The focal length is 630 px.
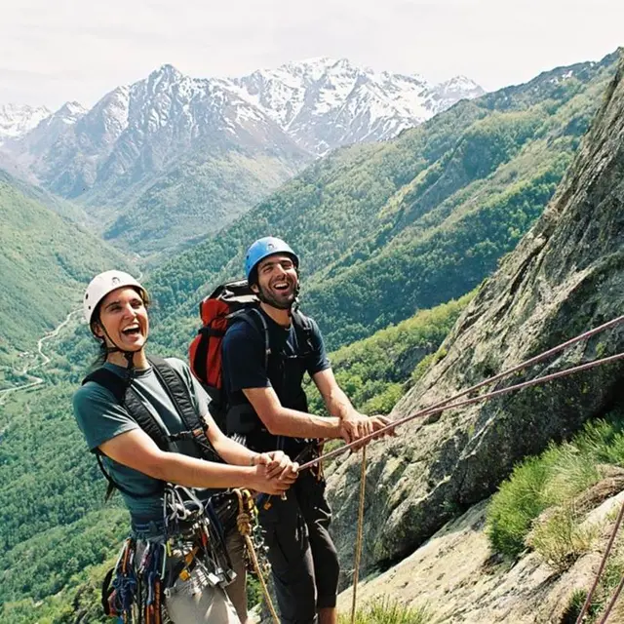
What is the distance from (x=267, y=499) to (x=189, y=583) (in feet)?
3.56

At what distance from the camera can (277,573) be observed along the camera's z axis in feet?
16.8

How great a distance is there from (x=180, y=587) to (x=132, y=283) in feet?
6.58

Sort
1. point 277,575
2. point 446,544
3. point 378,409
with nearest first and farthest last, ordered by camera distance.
point 277,575
point 446,544
point 378,409

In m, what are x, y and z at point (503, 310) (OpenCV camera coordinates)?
(3.05, -0.02, 10.09)

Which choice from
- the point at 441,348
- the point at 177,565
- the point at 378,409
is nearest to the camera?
the point at 177,565

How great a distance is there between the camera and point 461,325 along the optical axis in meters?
13.3

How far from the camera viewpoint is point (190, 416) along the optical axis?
431cm

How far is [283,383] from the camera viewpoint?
5.39 m

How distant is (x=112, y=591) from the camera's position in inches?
177

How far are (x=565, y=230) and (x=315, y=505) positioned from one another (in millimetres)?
5498

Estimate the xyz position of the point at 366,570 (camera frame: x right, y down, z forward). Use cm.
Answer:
(79, 376, 920)

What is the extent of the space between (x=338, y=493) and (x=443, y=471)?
12.4 ft

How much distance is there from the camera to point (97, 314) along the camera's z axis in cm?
421

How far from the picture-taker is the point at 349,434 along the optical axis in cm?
528

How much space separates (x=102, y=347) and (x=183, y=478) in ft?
3.47

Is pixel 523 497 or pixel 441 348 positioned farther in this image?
pixel 441 348

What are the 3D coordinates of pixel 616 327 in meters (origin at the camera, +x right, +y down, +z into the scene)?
(3.10, 0.15, 6.44)

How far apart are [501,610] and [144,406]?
2.96m

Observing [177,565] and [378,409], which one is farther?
[378,409]

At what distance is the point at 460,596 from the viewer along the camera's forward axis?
5.45 m

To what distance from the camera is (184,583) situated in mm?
4098

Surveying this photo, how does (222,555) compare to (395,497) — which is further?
(395,497)
